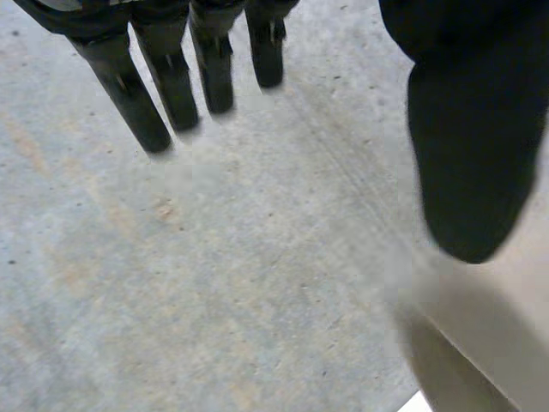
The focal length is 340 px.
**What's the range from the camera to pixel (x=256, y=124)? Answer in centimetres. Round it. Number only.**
49

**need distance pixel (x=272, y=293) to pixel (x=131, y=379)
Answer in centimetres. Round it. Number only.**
21

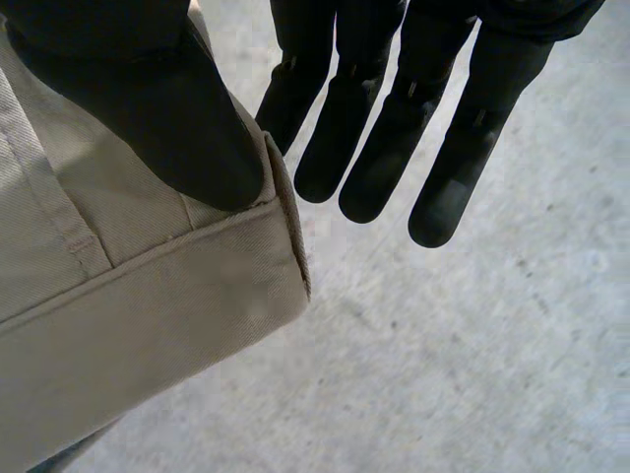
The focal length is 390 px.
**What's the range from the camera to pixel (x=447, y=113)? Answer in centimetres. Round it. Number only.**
76

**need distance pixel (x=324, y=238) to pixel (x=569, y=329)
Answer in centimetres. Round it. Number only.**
46

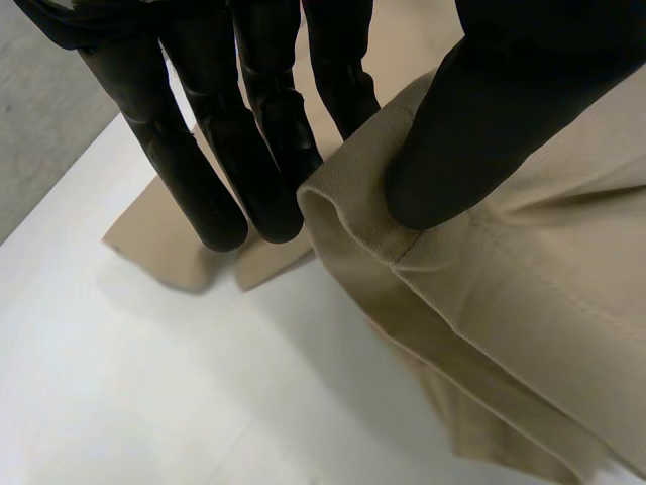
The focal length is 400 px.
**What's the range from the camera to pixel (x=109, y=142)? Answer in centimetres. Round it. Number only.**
57

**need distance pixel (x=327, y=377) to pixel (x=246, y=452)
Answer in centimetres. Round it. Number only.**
6

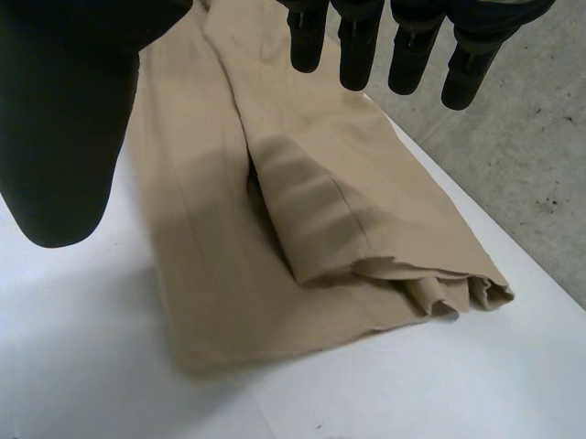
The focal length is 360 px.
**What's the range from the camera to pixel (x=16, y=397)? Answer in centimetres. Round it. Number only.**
12

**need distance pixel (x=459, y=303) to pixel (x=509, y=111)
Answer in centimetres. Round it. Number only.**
39

